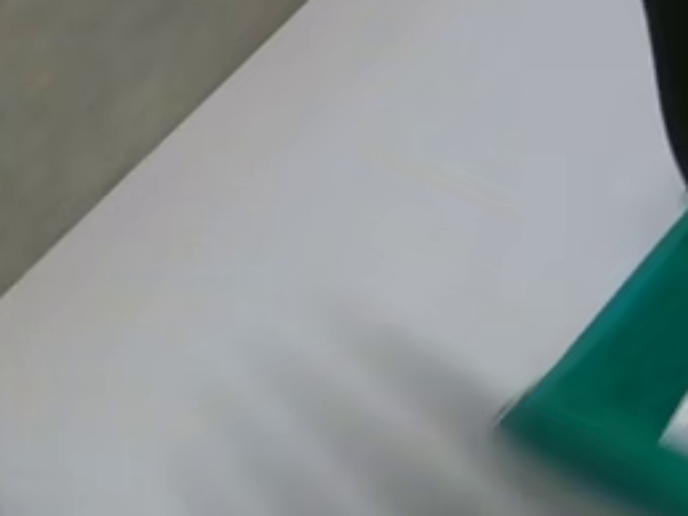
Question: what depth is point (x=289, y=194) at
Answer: Approx. 50.1 cm

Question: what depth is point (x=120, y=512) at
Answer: Approx. 39.8 cm

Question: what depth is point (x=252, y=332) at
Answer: Approx. 43.2 cm

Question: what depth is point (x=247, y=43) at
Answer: Approx. 70.1 cm

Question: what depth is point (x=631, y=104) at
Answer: Approx. 38.2 cm

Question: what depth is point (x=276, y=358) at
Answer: Approx. 40.8 cm

